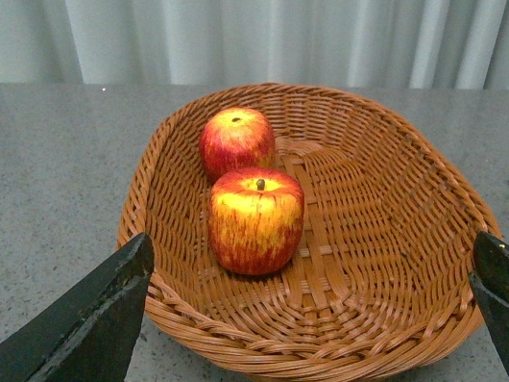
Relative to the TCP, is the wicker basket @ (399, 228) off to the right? yes
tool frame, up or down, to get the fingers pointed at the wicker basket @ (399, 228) In the tool frame, pointing straight at the wicker basket @ (399, 228) requires the gripper to move down.
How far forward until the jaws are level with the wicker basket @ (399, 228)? The approach depth from the fingertips to the wicker basket @ (399, 228) is about 0.164 metres.
